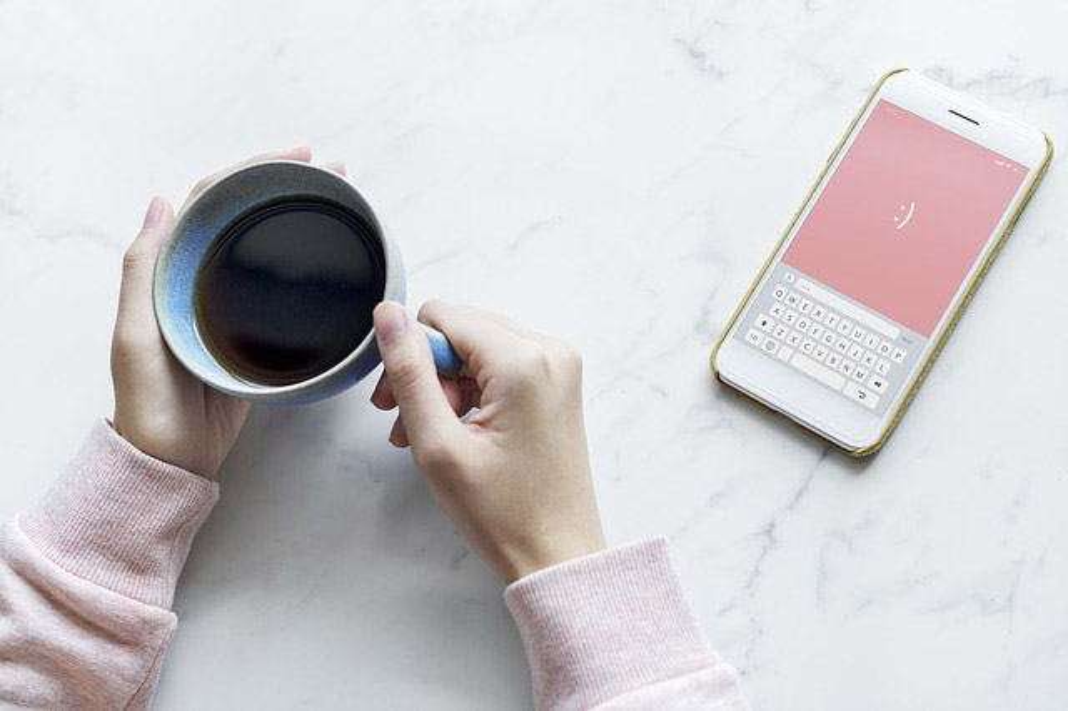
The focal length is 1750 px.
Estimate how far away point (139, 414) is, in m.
0.62
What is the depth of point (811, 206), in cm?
66.9
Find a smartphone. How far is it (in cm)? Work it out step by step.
Position in the image: (881, 261)
Endpoints: (785, 414), (978, 104)
Span in the image = √((978 - 785)² + (414 - 104)²) = 365 px
Actual span ≈ 13.8 cm
Depth = focal length × actual span / span in the image = 1750 × 13.8 / 365 = 66.2 cm
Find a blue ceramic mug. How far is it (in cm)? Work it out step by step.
Position in the image: (214, 227)
Endpoints: (177, 224), (454, 374)
Span in the image = √((454 - 177)² + (374 - 224)²) = 315 px
Actual span ≈ 10.8 cm
Depth = focal length × actual span / span in the image = 1750 × 10.8 / 315 = 60.0 cm
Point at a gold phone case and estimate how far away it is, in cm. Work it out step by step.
Position in the image: (943, 334)
Endpoints: (786, 418), (1043, 134)
Span in the image = √((1043 - 786)² + (418 - 134)²) = 383 px
Actual span ≈ 14.2 cm
Depth = focal length × actual span / span in the image = 1750 × 14.2 / 383 = 64.9 cm
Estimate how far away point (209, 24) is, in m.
0.71
